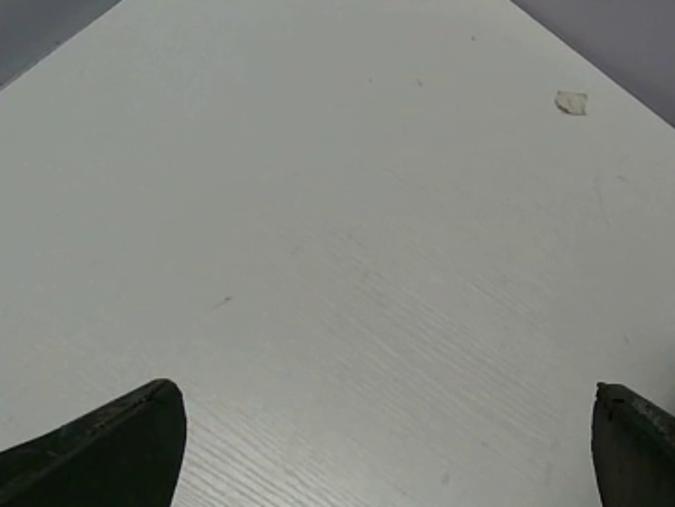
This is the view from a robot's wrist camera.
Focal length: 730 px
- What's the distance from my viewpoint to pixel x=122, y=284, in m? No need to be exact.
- 0.39 meters
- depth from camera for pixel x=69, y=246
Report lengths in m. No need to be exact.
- 0.39 meters
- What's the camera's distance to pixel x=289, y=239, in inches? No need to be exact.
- 17 inches
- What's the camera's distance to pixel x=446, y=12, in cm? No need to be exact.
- 55 centimeters
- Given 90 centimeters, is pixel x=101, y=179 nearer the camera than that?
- yes
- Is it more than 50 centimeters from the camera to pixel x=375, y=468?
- no
